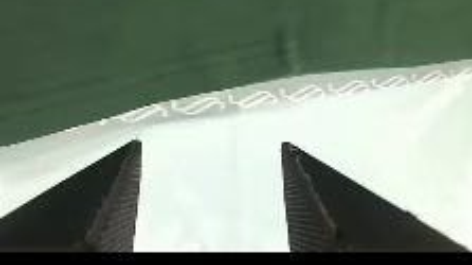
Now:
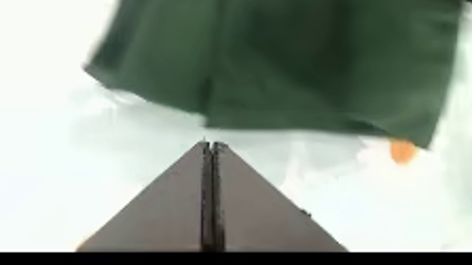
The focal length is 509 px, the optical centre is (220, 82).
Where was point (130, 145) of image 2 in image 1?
[183, 170]
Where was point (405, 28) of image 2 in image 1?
out of view
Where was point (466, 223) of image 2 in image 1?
out of view
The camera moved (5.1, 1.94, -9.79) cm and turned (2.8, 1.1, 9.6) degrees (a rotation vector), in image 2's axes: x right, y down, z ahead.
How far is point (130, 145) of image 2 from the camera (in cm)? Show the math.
Match in image 1: (183, 170)
Lens distortion: small
Without the rotation = (183, 170) rotated by (-2.8, -1.1, -9.6) degrees = (190, 202)
Parallax in x = 190 - 130 = 60 px
Pixels from centre = 190 - 220 = -30 px
Depth = (focal length * move right - pixels from centre * move ahead) / parallax = (509 * 5.1 - (-30) * (-9.79)) / 60 = (2595.9 - 293.7) / 60 = 2302.2 / 60 = 38.4 cm
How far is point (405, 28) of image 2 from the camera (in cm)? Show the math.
Match in image 1: out of view, so can't triangulate
Estimated depth: about 49.8 cm
